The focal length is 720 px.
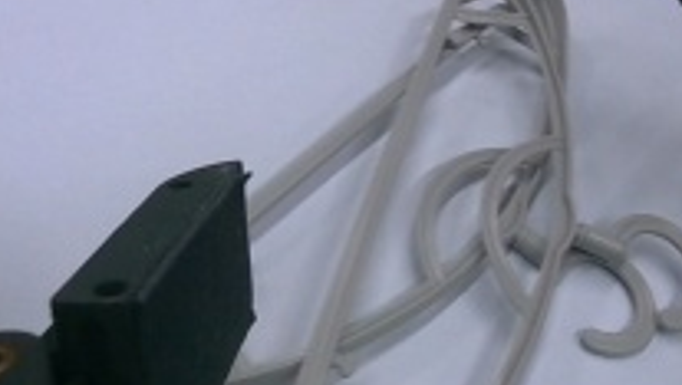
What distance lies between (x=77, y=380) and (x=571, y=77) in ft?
1.496

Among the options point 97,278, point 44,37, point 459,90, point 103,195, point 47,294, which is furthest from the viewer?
point 459,90

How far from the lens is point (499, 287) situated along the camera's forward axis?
0.351 meters

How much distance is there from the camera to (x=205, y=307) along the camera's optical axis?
8.7 cm

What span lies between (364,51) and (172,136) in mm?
139

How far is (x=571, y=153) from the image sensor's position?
411mm

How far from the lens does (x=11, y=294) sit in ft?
0.985

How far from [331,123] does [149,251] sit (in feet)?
1.072

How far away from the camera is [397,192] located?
380 mm

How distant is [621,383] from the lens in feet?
1.076

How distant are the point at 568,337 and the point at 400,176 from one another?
0.121 meters

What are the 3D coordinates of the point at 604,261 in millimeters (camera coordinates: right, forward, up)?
(140, 369, -37)

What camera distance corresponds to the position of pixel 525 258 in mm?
367

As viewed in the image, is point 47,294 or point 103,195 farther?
point 103,195

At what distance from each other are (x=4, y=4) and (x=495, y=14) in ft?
0.946

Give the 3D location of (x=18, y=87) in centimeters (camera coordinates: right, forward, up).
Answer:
(-15.8, 36.9, 5.3)

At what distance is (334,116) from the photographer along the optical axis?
1.328 feet

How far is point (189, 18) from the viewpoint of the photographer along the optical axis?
0.432m

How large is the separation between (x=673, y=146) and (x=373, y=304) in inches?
9.83

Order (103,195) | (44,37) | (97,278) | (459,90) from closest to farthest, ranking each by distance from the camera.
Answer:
(97,278) < (103,195) < (44,37) < (459,90)

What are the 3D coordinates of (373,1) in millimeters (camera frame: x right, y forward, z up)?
(23, 484, 131)

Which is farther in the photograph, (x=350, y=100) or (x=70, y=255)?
(x=350, y=100)
